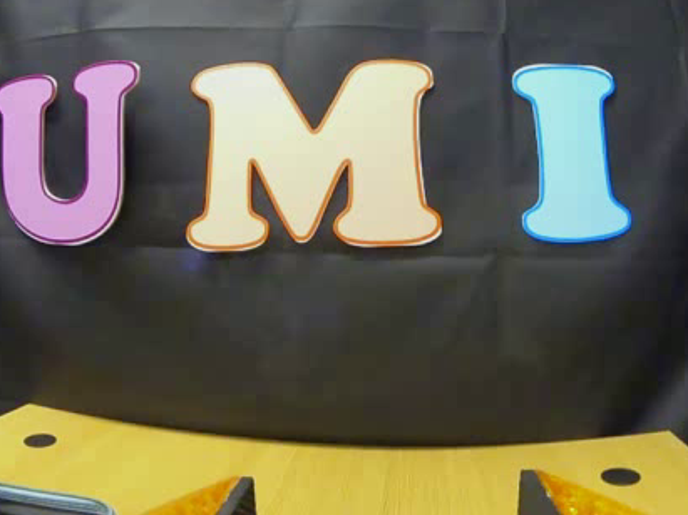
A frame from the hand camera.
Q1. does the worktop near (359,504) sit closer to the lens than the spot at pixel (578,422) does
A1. Yep

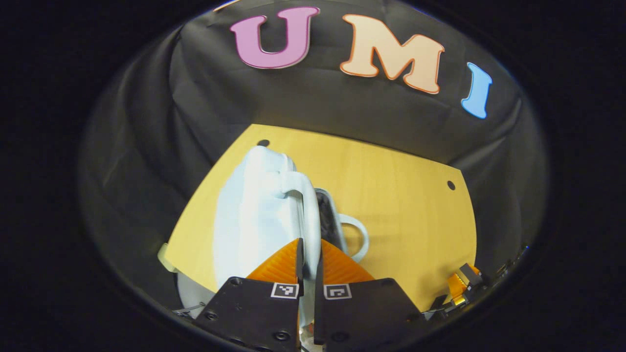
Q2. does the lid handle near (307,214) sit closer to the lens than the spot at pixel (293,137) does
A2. Yep

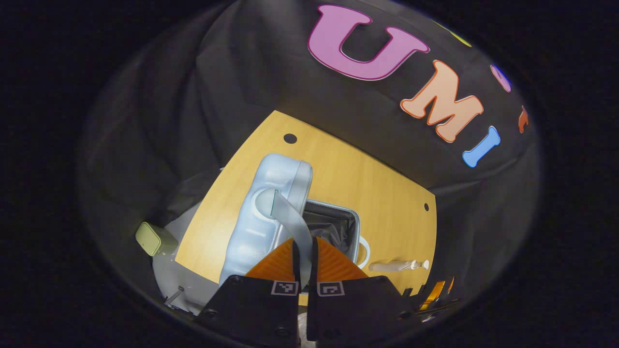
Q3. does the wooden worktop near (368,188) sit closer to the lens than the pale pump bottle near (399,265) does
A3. Nope

